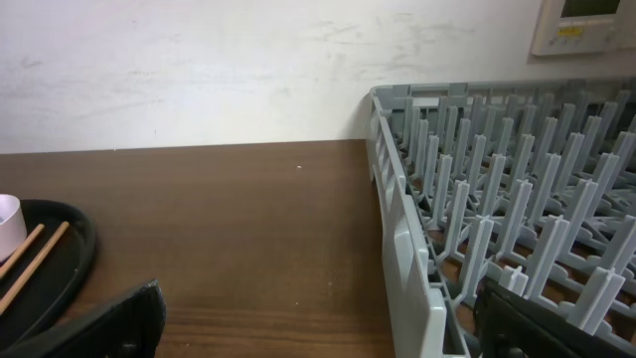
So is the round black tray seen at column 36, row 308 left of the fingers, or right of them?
left
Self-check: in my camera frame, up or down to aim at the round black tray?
down
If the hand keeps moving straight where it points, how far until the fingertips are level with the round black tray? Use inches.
5.9 inches
